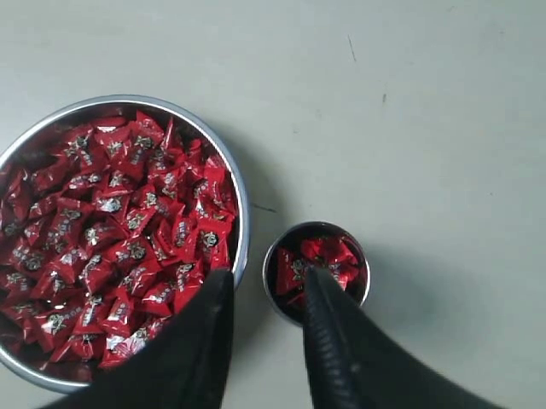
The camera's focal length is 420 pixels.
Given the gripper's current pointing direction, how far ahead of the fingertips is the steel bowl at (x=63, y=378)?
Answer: 5.4 inches
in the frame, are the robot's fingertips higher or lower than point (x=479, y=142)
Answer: Lower
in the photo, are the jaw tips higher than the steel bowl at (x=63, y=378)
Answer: Yes
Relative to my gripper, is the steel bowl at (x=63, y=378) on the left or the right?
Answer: Left
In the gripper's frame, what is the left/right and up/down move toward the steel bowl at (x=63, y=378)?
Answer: 5.8 inches to the left, 6.4 inches down
